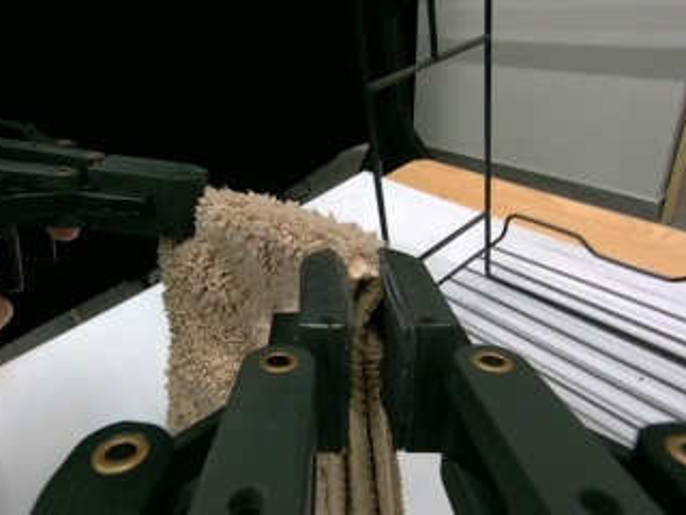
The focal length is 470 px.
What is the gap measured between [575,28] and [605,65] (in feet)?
0.414

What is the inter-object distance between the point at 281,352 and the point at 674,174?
5.041 ft

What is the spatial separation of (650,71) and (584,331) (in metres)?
1.164

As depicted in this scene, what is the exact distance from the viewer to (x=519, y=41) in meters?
1.397

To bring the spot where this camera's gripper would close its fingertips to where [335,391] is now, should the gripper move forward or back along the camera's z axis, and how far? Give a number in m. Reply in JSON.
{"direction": "back", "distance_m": 0.037}

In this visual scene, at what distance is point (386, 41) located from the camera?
1.380 m

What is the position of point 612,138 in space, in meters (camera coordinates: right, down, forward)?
(0.754, -0.335, 1.343)

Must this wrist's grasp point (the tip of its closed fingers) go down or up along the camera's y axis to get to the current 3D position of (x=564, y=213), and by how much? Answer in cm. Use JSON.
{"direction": "up", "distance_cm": 5.1}

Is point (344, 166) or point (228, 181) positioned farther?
point (344, 166)

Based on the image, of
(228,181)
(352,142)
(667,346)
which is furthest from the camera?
(352,142)

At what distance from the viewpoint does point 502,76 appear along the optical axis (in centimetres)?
149.3

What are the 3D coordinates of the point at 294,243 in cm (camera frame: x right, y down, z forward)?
(-1.4, -0.4, 13.2)

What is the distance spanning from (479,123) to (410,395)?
1.706 meters

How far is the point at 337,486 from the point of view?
0.091 meters

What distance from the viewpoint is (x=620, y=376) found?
0.995ft

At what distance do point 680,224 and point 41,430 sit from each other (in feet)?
5.189

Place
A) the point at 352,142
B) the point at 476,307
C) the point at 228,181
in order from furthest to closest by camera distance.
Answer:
the point at 352,142
the point at 228,181
the point at 476,307

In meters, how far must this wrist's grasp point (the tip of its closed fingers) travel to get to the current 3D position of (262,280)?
0.046

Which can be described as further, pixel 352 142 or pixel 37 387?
pixel 352 142

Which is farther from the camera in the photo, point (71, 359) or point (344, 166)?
point (344, 166)

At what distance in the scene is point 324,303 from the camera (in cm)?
8.3

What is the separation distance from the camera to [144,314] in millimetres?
429

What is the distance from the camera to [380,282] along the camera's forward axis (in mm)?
100

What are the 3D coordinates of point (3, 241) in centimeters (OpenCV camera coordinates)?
(-12.3, -0.6, 16.1)

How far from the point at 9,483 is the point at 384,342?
1.119ft

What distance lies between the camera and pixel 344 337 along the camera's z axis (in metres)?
0.076

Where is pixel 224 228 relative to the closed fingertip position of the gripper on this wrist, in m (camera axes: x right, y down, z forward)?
(-0.044, -0.016, 0.046)
